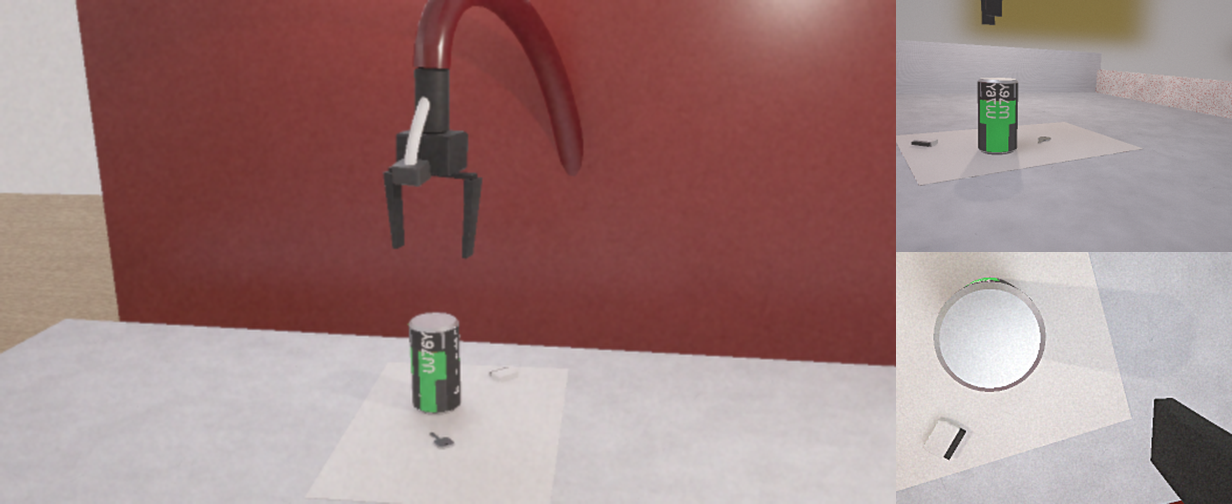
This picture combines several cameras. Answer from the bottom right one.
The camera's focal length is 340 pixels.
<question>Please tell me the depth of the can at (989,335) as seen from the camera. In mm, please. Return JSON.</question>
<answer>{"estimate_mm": 188}</answer>
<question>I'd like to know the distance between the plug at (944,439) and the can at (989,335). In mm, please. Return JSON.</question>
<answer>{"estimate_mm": 171}</answer>
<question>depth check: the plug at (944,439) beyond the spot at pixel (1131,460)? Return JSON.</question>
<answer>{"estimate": false}</answer>
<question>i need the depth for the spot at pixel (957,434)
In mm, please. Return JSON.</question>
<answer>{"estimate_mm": 324}</answer>
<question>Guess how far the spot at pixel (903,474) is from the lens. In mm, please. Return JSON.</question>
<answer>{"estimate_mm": 333}</answer>
